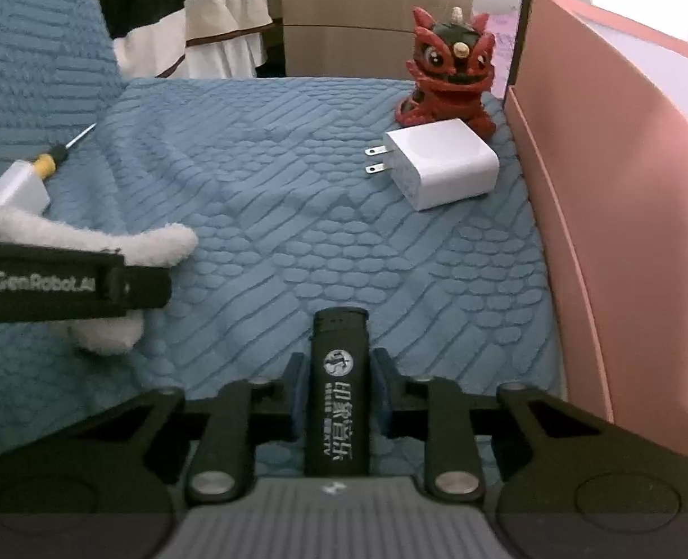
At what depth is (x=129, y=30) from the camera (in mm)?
381

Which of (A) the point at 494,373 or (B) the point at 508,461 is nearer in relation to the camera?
(B) the point at 508,461

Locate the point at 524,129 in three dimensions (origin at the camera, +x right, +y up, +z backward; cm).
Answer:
(12.9, 10.5, -26.3)

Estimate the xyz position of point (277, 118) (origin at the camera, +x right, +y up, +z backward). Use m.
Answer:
(-0.052, 0.127, -0.308)

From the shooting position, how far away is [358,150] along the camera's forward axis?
0.275 m

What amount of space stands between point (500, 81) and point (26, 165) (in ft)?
3.483

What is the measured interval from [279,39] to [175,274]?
91.1 centimetres

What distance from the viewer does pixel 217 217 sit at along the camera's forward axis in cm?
23.8

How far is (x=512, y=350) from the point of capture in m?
0.180

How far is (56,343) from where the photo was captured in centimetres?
18.4

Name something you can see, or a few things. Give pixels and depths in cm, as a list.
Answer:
- black lighter (338, 393): 13.0 cm
- pink box (639, 230): 12.6 cm
- red lion figurine (448, 67): 23.0 cm

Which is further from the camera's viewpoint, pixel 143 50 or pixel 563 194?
pixel 143 50

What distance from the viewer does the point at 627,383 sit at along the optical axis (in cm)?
12.3

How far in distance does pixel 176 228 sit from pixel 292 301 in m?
0.073

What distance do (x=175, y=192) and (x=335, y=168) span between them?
0.354ft

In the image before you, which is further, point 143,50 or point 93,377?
point 143,50

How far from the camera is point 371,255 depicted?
8.59 inches

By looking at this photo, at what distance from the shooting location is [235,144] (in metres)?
0.285
